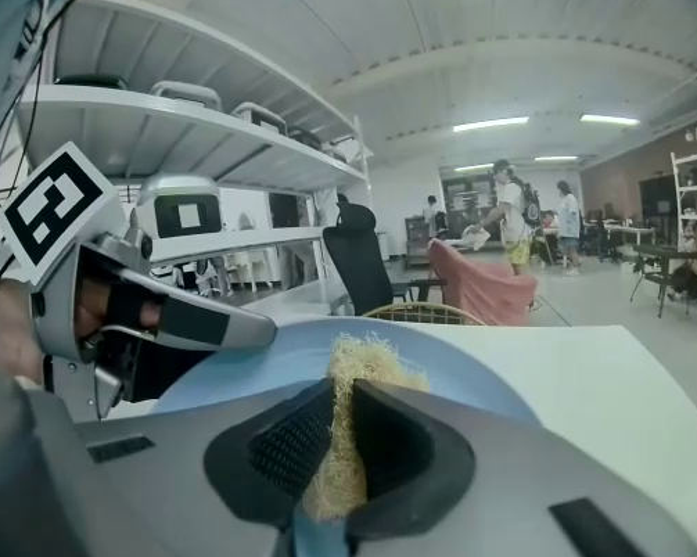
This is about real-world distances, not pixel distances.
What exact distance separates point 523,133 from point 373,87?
3770 millimetres

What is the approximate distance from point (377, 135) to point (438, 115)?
46.38 inches

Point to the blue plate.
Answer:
(464,370)

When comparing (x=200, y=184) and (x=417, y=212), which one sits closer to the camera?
(x=200, y=184)

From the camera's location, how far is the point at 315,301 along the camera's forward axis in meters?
1.234

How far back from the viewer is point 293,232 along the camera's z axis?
88.7 cm

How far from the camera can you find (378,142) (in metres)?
3.877

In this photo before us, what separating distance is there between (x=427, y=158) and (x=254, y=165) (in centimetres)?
493.3

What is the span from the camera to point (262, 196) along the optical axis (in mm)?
3550

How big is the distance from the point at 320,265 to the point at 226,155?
132.5cm

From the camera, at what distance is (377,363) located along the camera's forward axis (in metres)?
0.119

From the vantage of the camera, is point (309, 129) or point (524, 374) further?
point (309, 129)

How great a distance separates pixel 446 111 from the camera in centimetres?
275.2

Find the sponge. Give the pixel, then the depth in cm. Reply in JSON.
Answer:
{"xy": [381, 360], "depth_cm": 12.0}

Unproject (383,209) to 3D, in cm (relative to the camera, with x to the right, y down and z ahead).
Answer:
(87.6, -174.1, 513.5)

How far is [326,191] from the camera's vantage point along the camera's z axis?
1880mm

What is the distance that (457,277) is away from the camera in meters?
1.251

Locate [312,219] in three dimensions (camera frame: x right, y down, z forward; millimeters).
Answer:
(-353, -577, 1994)

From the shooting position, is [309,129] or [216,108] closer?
[216,108]
